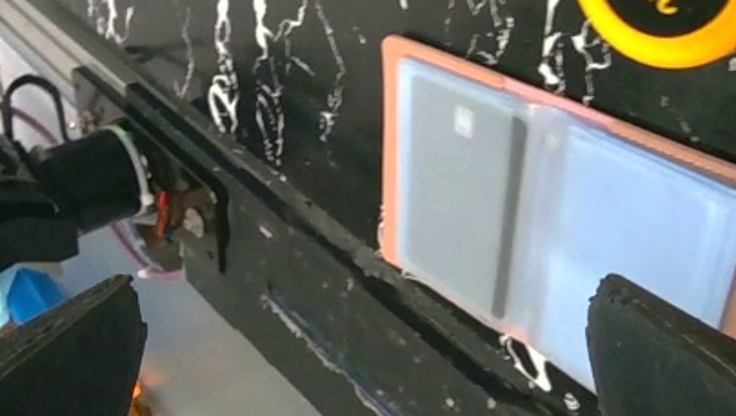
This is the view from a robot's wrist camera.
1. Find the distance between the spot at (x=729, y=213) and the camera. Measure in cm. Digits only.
21.4
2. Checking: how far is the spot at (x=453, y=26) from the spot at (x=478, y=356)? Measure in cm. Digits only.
14.8
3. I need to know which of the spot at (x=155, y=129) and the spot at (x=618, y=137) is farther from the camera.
spot at (x=155, y=129)
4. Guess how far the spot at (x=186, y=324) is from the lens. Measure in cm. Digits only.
61.0
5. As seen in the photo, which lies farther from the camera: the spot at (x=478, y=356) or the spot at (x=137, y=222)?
spot at (x=137, y=222)
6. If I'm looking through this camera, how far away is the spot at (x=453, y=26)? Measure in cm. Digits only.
27.7
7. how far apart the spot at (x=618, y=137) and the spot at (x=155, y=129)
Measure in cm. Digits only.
35.3
